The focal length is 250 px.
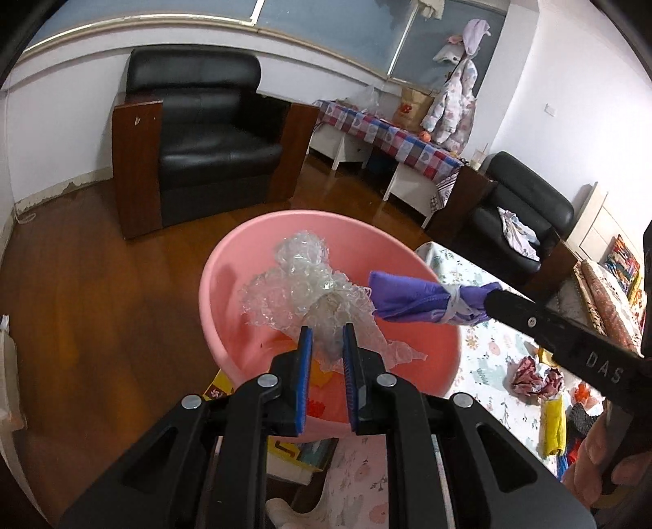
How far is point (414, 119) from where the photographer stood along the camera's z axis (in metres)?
1.576

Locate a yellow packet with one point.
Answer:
(551, 427)

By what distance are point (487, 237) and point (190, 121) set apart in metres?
1.715

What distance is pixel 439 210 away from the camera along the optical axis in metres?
1.439

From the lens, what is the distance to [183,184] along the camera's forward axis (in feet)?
2.603

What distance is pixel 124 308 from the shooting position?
0.596m

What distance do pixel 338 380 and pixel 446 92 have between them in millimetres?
1889

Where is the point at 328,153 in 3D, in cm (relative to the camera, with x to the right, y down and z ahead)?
(1.4, -95.6, 194.2)

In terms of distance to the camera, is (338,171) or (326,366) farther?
(338,171)

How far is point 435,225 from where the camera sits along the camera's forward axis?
58.54 inches

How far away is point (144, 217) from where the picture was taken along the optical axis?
30.38 inches

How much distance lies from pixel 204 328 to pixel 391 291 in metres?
0.127

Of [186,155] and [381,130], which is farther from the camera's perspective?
[381,130]

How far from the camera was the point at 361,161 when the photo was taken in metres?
2.120

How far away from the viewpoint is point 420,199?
1573mm

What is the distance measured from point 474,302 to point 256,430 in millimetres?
149

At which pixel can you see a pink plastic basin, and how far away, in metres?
(229, 281), 0.202 metres

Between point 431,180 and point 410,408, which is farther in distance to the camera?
point 431,180

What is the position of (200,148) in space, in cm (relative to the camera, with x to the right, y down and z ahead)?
(-47.9, -45.5, 78.6)
